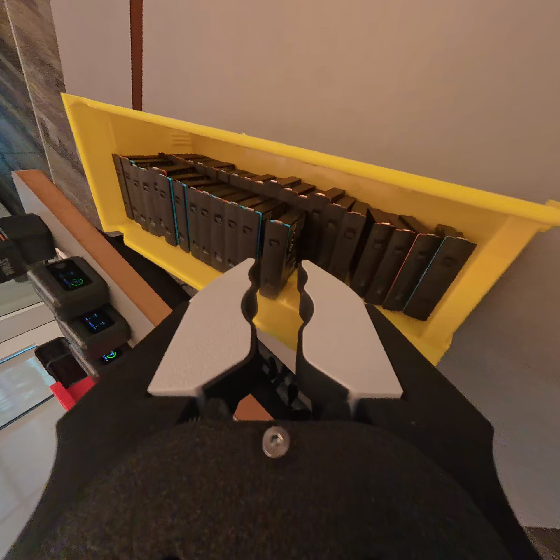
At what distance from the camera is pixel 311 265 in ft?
0.39

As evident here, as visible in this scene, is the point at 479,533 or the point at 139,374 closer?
the point at 479,533

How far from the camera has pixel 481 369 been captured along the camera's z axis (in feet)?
0.61

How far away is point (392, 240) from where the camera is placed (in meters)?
0.14

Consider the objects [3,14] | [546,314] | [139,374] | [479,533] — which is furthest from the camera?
[3,14]

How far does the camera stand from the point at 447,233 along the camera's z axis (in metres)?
0.13

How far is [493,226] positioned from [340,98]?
12.9 cm

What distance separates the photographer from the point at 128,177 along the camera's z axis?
202 millimetres

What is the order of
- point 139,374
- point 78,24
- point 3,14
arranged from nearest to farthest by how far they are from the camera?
point 139,374, point 78,24, point 3,14

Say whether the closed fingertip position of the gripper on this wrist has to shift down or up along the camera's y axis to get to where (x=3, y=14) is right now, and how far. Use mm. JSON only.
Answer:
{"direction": "up", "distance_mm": 1793}

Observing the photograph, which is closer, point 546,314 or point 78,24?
point 546,314

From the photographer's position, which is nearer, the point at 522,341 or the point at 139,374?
the point at 139,374

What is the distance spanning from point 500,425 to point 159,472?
0.27 m

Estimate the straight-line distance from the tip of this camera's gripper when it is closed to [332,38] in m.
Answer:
0.15

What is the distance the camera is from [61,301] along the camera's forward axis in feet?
0.95

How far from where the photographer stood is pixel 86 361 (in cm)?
34.9

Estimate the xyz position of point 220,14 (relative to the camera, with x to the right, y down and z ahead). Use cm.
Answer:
(-4.7, -20.7, 18.4)

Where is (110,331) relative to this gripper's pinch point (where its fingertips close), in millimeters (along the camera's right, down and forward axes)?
(-237, 82, 186)

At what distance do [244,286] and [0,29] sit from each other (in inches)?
123.84

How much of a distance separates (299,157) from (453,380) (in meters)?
0.22

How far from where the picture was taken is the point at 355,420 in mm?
64

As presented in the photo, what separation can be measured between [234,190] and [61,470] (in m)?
0.17

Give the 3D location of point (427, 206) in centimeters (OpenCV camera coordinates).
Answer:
(9.9, -5.0, 15.8)

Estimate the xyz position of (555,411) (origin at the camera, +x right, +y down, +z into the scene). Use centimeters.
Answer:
(19.8, 9.4, 16.9)

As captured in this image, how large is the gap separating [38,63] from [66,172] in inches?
29.88

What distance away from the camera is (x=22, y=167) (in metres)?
2.71

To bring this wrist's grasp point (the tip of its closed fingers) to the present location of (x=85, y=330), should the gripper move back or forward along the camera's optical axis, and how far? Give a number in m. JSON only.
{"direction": "forward", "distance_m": 0.173}
